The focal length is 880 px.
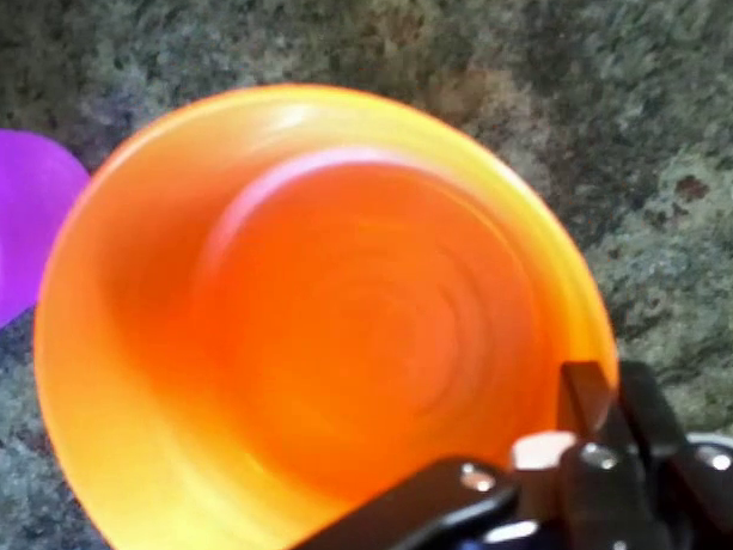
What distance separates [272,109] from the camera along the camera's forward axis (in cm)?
17.4

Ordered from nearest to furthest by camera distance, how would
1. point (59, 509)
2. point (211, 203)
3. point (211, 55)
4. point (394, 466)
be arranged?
point (211, 203) < point (394, 466) < point (211, 55) < point (59, 509)

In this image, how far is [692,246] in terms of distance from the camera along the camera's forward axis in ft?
1.013

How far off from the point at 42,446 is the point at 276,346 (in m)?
0.209

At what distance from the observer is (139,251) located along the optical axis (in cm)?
19.6

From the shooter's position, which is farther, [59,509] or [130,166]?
[59,509]

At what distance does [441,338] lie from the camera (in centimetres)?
20.9

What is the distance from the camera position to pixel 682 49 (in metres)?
0.295

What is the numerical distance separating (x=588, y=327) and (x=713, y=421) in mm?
186

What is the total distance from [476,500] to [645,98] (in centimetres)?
22.3

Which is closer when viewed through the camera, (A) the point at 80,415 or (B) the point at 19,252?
(A) the point at 80,415

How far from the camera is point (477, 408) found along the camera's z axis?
210mm

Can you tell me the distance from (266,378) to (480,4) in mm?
159

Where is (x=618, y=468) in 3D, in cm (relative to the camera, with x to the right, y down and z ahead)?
(3.6, 2.8, 12.1)

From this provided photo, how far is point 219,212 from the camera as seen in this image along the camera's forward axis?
0.664 feet

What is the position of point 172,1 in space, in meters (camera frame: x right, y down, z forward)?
(-0.068, -0.097, 0.326)

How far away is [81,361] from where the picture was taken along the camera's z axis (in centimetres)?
19.3

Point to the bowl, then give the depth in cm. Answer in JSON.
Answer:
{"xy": [341, 316], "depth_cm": 21.3}
